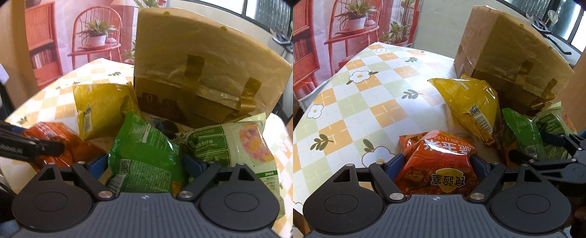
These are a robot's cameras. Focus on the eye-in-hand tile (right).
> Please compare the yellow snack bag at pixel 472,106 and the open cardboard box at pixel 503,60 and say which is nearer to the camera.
Of the two, the yellow snack bag at pixel 472,106 and the open cardboard box at pixel 503,60, the one nearest the camera is the yellow snack bag.
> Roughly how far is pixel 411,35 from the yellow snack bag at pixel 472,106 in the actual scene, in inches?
The direct distance between pixel 411,35 and the yellow snack bag at pixel 472,106 works out to 52.7 in.
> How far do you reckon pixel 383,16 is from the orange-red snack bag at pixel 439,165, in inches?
Taking depth into account, pixel 383,16 and the orange-red snack bag at pixel 439,165 are 44.4 in apart.
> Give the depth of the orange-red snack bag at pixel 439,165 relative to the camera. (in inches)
The orange-red snack bag at pixel 439,165 appears at a camera distance of 4.5 in.
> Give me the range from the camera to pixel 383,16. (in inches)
Pixel 383,16 is at a depth of 28.7 in.
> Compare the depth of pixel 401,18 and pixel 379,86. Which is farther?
Of pixel 401,18 and pixel 379,86, the one farther from the camera is pixel 401,18.
